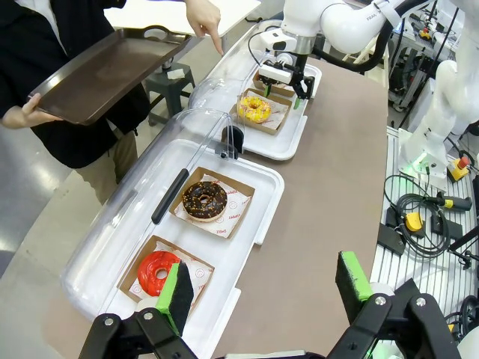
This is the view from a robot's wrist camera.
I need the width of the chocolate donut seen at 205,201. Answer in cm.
9.1
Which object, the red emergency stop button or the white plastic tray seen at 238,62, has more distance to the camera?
red emergency stop button
